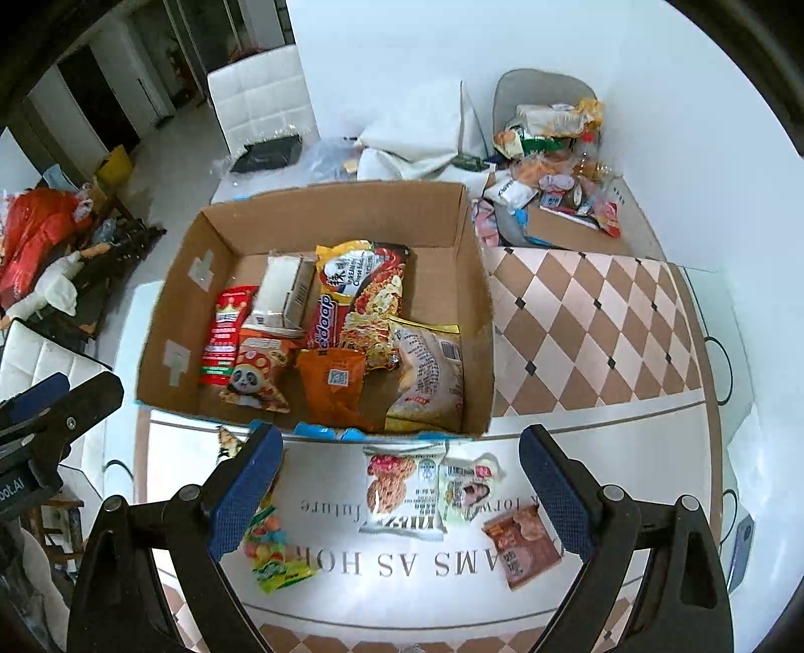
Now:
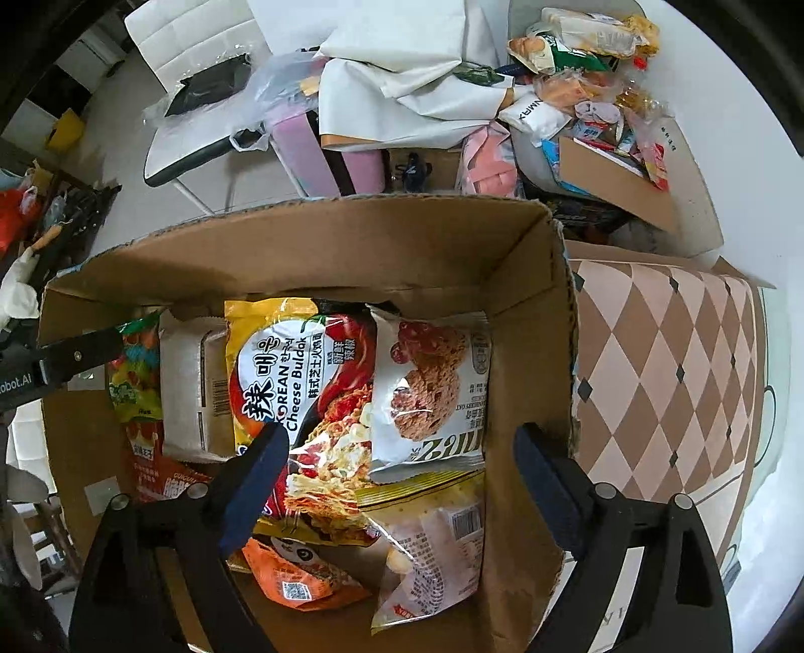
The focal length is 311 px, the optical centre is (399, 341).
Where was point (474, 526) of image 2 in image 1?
[455, 355]
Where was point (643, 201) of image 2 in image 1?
[596, 244]
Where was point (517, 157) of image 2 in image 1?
[498, 225]
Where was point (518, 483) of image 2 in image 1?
[471, 299]
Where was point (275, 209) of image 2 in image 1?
[371, 183]
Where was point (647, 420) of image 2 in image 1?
[575, 328]
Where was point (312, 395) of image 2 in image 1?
[367, 273]
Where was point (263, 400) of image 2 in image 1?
[339, 278]
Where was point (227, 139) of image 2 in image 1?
hidden
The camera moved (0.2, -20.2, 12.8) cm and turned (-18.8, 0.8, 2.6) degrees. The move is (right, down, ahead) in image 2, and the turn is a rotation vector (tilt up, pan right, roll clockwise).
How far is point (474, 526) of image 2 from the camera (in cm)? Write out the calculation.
Same point in image 1: (455, 355)
Lens distortion: too large to triangulate
Estimated depth ~ 16.5 cm
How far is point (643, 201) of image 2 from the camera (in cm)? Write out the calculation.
Same point in image 1: (596, 244)
Lens distortion: too large to triangulate
Estimated depth ~ 45.4 cm
